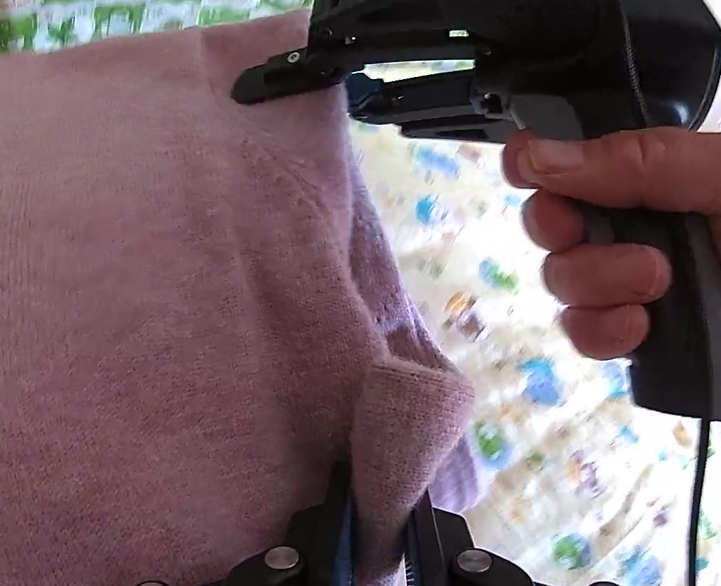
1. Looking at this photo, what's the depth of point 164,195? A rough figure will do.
15 cm, roughly.
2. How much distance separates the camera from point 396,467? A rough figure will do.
It's 10 cm away.
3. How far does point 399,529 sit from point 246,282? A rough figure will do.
Estimated: 9 cm.
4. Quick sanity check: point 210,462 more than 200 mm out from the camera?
No
